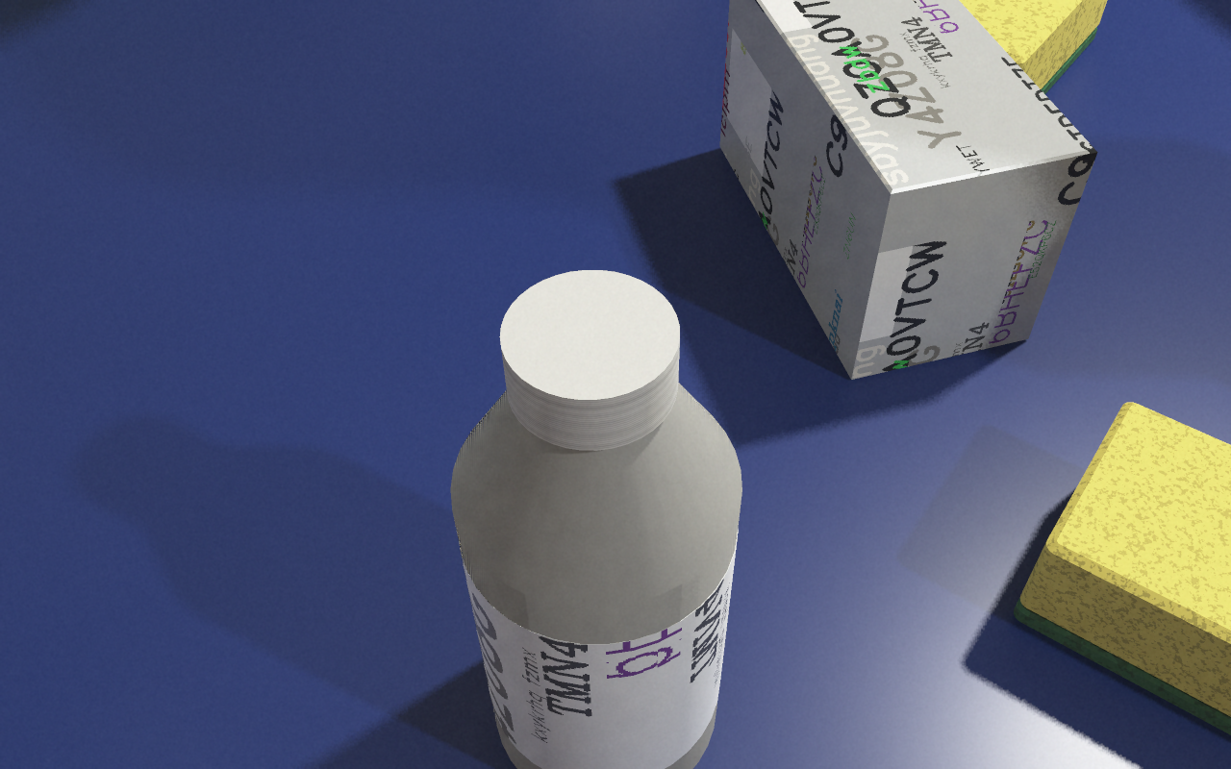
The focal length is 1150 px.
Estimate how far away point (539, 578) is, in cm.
20.4
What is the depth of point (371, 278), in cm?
39.8
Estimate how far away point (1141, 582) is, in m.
0.273
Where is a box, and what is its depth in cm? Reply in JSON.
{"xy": [900, 172], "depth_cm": 31.1}
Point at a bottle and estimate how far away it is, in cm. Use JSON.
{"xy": [598, 533], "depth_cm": 20.0}
